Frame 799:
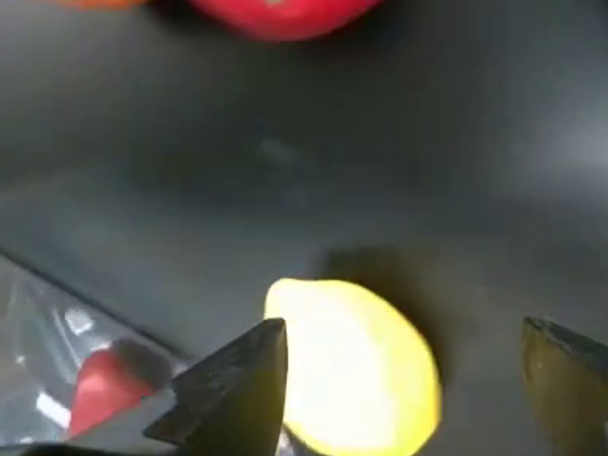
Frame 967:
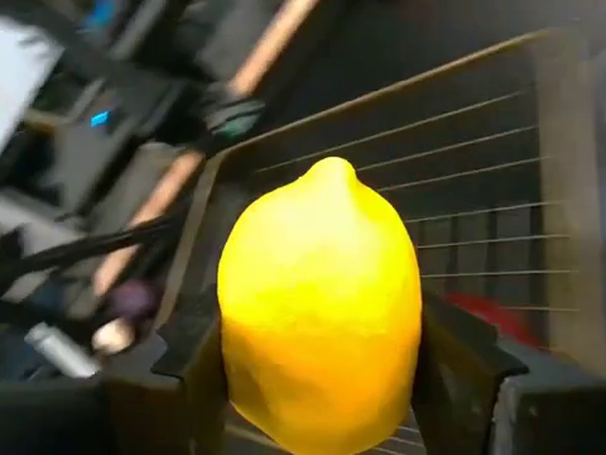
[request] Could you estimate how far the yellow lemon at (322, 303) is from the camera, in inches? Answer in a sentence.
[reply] The depth is 3.0 inches.
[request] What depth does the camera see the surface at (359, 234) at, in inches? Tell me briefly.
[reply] 3.1 inches, roughly.
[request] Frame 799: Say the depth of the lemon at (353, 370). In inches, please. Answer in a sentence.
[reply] The lemon at (353, 370) sits about 6.5 inches away.
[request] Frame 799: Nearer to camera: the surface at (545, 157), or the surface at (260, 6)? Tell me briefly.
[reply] the surface at (260, 6)
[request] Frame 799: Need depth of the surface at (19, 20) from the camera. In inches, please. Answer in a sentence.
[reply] It's roughly 9.3 inches from the lens.
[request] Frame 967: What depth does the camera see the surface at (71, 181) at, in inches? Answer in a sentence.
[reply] I'd estimate 38.6 inches.
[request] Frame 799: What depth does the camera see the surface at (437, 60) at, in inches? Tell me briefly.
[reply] Maybe 6.8 inches.
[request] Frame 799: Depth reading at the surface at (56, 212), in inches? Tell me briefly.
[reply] 9.7 inches from the camera.
